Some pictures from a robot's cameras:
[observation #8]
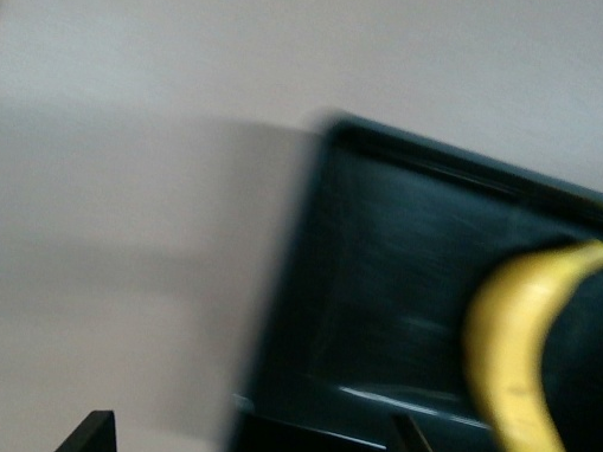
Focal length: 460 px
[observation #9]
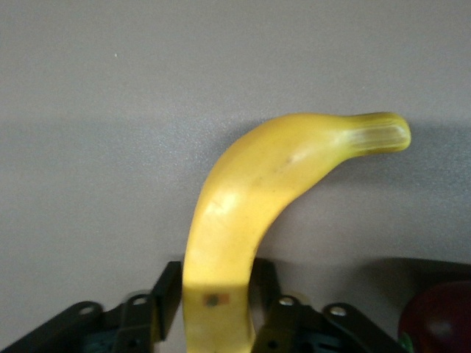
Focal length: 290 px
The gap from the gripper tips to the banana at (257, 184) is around 7.8 cm.
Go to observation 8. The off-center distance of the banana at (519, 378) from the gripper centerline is 17.2 cm right.
